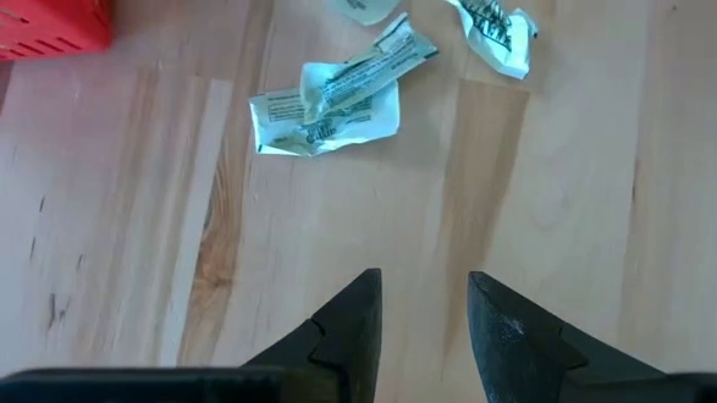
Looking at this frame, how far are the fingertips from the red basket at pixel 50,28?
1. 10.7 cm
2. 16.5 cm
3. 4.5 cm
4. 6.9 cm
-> 2.
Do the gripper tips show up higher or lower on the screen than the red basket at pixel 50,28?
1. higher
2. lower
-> 2.
